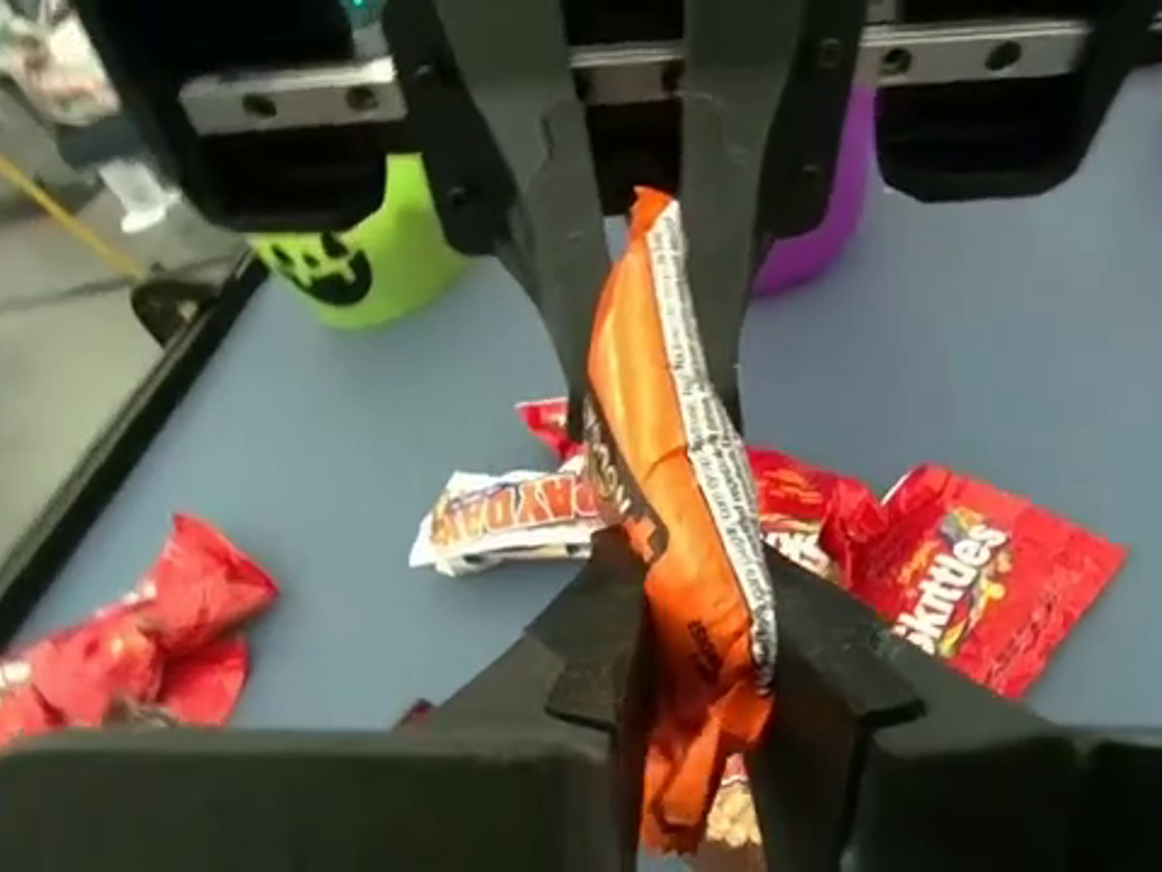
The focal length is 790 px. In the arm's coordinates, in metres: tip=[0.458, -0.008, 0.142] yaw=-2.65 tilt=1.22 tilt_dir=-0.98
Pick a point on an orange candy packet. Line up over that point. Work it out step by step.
Orange candy packet: pixel (679, 461)
Spot straight below the gripper: (683, 581)
Offset right in the image ≈ 0.004 m
Offset up in the image ≈ -0.002 m
Image right, in the arm's axes = (cos(yaw), sin(yaw)) = (cos(-2.65), sin(-2.65)) = (-0.882, -0.472)
Image up, in the arm's axes = (-sin(yaw), cos(yaw)) = (0.472, -0.882)
Move = offset right · image right + offset up · image up = 0.004 · (-0.882, -0.472) + (-0.002) · (0.472, -0.882) = (-0.004, 0.000) m
Target = tip + move = (0.458, -0.008) + (-0.004, 0.000) = (0.454, -0.008) m
Distance to move = √((-0.004)² + 0.000²) = 0.004 m
Lined up before moving (within 0.02 m)? 0.004 < 0.02, so yes
